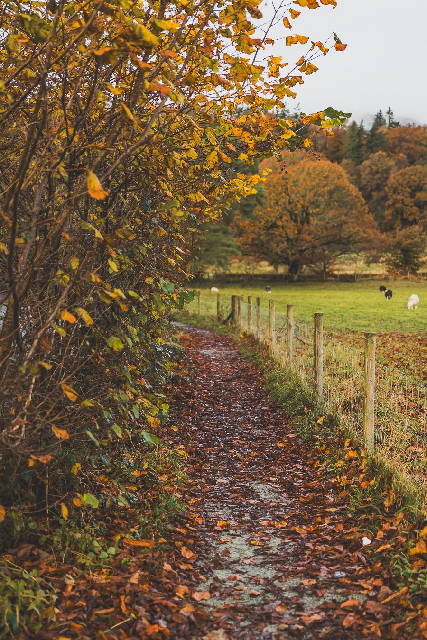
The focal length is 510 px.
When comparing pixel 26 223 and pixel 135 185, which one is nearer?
pixel 26 223

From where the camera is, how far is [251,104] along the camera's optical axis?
428 cm

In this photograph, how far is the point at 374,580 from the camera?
3.84m

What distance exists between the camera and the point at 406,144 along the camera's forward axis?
76188 millimetres

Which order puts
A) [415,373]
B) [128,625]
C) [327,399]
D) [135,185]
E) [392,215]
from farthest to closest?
[392,215]
[415,373]
[327,399]
[135,185]
[128,625]

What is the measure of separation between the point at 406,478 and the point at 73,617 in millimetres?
3097

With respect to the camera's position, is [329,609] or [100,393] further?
[100,393]

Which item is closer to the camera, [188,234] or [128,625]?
[128,625]

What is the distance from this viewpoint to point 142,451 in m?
5.97

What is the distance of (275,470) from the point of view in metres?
6.27

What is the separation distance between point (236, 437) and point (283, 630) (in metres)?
4.25

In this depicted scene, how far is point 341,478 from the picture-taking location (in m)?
5.55

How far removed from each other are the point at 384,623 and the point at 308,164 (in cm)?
4841

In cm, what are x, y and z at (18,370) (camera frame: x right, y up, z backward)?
(-128, -33, -338)

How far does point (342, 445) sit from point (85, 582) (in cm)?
367

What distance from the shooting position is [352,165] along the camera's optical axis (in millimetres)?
73562

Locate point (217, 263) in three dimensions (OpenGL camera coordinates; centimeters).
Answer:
(26, 415, -3791)

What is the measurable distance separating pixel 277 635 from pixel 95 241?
294 cm

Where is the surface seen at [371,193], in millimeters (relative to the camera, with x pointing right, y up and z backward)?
(21394, 17160, -69375)

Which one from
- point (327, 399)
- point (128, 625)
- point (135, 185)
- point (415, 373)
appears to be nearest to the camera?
point (128, 625)

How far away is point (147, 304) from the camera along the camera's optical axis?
15.2ft

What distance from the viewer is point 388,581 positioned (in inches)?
150

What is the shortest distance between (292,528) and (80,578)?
81.1 inches
